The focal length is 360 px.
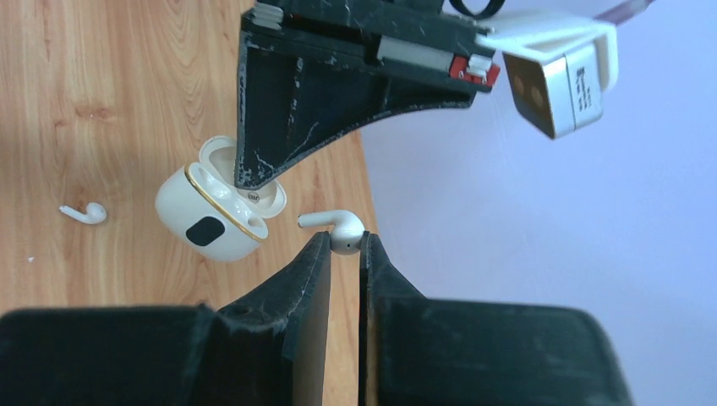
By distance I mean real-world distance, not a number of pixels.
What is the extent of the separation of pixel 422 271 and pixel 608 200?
0.28 meters

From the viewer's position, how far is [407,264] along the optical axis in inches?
23.93

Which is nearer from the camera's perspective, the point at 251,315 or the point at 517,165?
the point at 251,315

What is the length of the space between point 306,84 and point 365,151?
0.51 m

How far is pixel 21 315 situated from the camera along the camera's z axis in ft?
0.11

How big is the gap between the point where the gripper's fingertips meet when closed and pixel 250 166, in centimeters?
6.6

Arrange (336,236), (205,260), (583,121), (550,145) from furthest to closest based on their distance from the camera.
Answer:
(550,145) → (205,260) → (583,121) → (336,236)

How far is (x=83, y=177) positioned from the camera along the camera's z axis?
0.31 meters

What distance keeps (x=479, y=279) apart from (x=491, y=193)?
0.418 feet

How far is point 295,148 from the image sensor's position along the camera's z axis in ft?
0.58

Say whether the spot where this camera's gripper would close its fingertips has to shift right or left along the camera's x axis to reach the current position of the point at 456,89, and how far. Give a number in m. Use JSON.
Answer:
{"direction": "right", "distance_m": 0.048}

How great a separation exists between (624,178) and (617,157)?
26 mm

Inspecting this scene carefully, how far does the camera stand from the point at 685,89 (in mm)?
402

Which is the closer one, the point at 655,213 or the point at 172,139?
the point at 172,139

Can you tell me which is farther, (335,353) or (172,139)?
(335,353)

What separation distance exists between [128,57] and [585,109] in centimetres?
41.2

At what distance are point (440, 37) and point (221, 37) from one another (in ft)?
1.40

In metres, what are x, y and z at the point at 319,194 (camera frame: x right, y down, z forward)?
(-0.054, -0.010, 0.546)

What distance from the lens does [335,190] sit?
1.899 feet

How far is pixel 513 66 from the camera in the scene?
0.18 meters

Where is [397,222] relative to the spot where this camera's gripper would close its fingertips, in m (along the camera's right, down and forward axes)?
(0.079, 0.018, 0.472)

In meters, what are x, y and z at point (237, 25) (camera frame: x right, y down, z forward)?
(-0.163, -0.243, 0.500)

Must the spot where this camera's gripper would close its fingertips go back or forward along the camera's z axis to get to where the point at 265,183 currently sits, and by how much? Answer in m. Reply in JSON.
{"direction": "forward", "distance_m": 0.039}

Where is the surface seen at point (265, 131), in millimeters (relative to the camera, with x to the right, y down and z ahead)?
(-42, -32, 170)

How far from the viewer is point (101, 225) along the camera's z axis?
1.039 feet

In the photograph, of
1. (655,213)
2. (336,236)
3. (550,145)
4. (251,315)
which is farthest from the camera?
(550,145)

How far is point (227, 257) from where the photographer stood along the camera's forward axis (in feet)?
0.60
